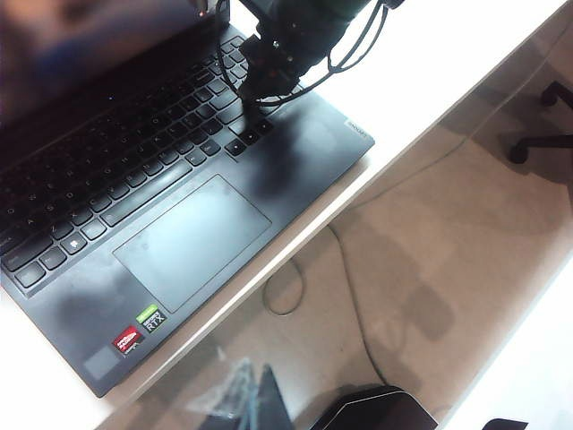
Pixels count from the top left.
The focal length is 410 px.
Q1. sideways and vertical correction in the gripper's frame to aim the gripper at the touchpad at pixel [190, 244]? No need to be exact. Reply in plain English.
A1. Move the gripper 9cm left and 12cm down.

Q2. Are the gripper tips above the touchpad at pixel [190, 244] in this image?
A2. No.

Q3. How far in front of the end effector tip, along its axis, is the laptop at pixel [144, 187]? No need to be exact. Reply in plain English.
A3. About 28cm, forward only.

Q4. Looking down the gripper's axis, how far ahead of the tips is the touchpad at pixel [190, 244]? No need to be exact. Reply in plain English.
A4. Approx. 24cm.

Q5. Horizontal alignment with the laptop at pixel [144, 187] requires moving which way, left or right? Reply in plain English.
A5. It's left for the laptop at pixel [144, 187].

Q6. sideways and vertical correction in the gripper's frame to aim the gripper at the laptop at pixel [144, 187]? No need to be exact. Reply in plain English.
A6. Go 13cm left and 8cm down.

